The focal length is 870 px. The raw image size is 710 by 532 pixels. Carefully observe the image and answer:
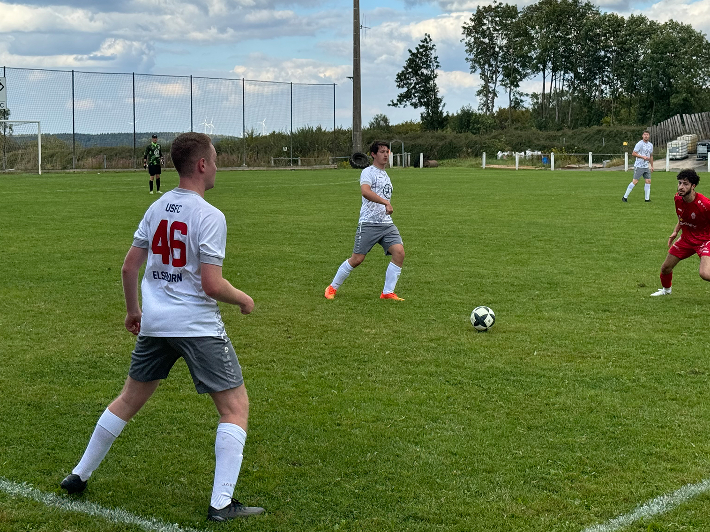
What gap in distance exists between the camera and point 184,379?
6.58 metres

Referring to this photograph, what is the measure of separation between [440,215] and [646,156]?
857 cm

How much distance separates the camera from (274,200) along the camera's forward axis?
2432 centimetres

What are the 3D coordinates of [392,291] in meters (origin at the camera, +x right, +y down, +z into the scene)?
(0.42, 0.29, 9.89)

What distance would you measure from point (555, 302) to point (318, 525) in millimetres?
5992

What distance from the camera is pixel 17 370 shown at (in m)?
6.83

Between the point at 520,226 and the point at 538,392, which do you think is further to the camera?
the point at 520,226

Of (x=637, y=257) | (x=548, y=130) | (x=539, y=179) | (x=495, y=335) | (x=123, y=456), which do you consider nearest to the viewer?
(x=123, y=456)

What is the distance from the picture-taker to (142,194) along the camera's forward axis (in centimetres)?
2666

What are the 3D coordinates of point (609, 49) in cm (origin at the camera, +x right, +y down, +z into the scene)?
(2290, -1946, 7785)

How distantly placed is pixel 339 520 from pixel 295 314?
5046 mm

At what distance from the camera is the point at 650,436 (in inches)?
204

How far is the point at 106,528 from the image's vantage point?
4057mm

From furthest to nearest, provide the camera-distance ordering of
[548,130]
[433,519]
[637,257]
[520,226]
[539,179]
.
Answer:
[548,130]
[539,179]
[520,226]
[637,257]
[433,519]

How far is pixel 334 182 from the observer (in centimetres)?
3358

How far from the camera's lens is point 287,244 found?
14.8m

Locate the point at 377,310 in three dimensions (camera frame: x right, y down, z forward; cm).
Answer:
(24, 48, 925)

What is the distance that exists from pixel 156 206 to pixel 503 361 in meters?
3.77

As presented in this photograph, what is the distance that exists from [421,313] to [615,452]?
13.8 feet

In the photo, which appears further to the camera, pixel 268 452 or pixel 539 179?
pixel 539 179

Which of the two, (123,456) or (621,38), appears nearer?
(123,456)

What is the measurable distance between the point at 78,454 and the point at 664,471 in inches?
129

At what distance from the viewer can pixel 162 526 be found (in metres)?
4.10
